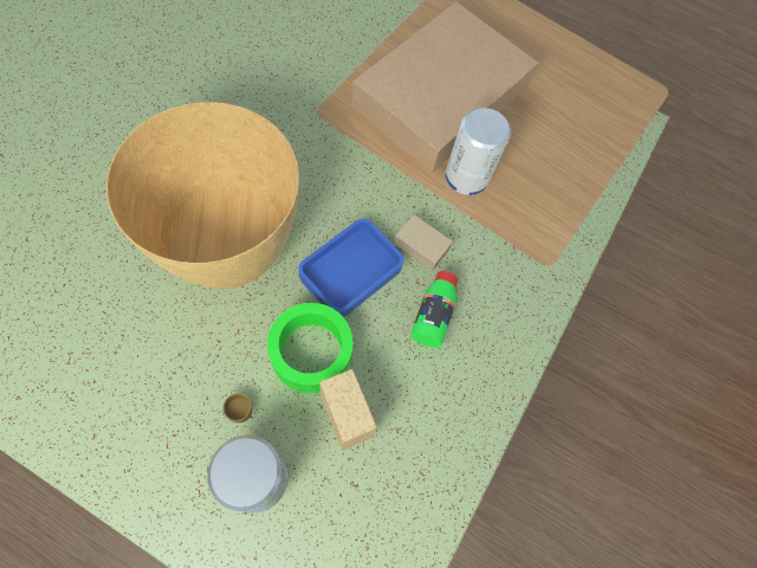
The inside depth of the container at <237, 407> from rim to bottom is 1.8cm.
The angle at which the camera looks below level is 67 degrees.
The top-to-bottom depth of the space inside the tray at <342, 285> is 2.0cm.
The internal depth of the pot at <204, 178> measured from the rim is 14.5cm.
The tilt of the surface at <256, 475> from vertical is 90 degrees.
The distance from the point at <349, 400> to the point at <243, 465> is 13.2cm.
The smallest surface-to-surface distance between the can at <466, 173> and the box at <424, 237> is 8.1cm.
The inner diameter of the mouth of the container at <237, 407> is 3.0cm.
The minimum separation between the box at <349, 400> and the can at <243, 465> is 6.8cm.
